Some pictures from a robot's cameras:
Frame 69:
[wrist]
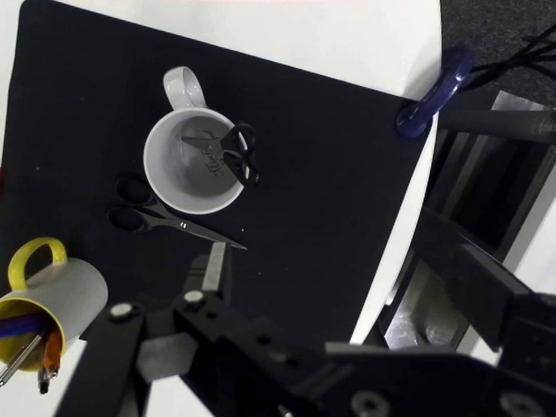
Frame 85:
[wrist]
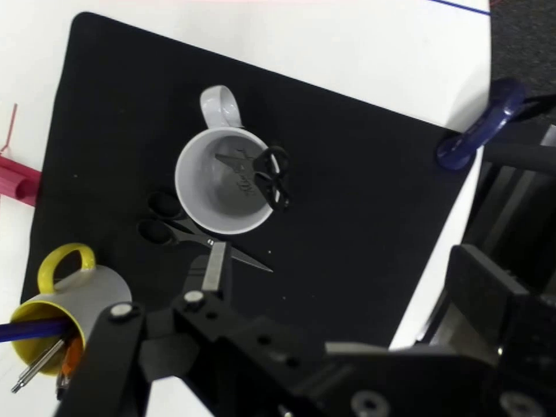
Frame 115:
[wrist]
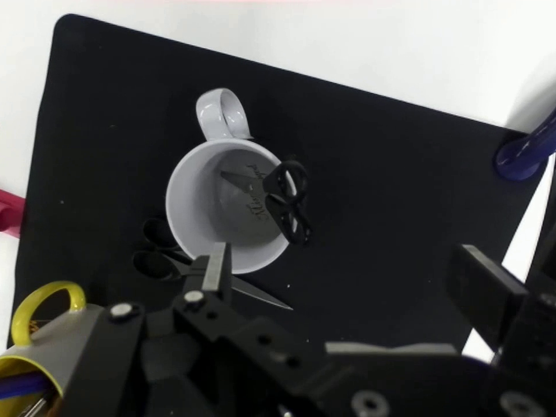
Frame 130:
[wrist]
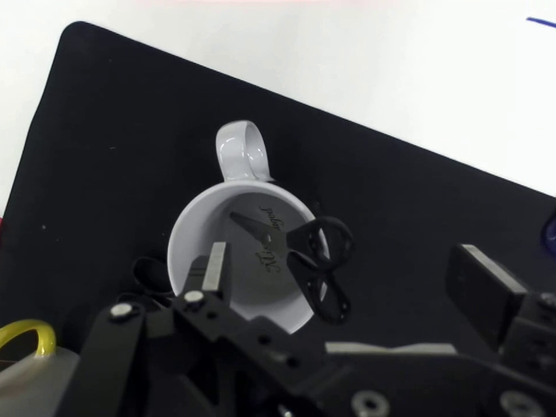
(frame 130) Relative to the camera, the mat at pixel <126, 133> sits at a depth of 0.34 m.
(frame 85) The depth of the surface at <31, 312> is 0.42 m.
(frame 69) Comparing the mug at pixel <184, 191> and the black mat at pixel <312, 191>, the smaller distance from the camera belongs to the mug.
